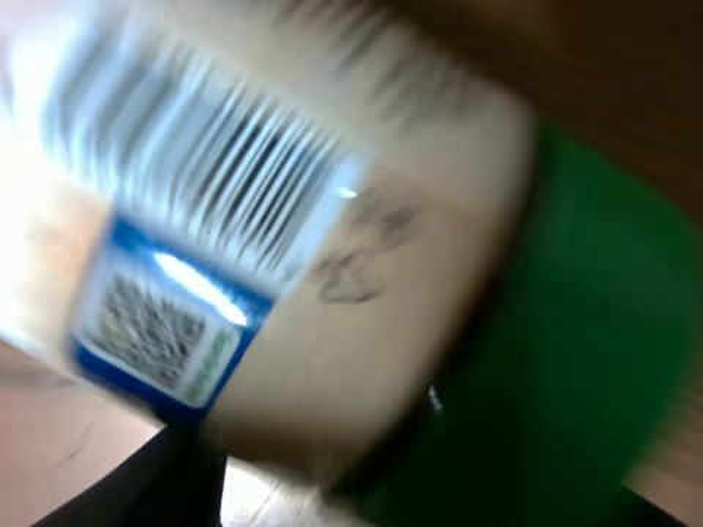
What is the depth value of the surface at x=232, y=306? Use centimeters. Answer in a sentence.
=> By my estimate, the surface at x=232, y=306 is 8.0 centimeters from the camera.
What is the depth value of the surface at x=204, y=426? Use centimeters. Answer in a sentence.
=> By my estimate, the surface at x=204, y=426 is 8.0 centimeters from the camera.
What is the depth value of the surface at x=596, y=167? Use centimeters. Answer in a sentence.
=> By my estimate, the surface at x=596, y=167 is 10.5 centimeters from the camera.
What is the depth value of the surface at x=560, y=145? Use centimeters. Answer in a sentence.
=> By my estimate, the surface at x=560, y=145 is 10.4 centimeters from the camera.
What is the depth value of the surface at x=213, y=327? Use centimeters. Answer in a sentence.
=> By my estimate, the surface at x=213, y=327 is 8.0 centimeters from the camera.
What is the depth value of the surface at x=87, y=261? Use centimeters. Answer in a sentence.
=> By my estimate, the surface at x=87, y=261 is 8.0 centimeters from the camera.
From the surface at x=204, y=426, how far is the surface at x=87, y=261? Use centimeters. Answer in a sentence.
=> The surface at x=204, y=426 and the surface at x=87, y=261 are 3.4 centimeters apart.
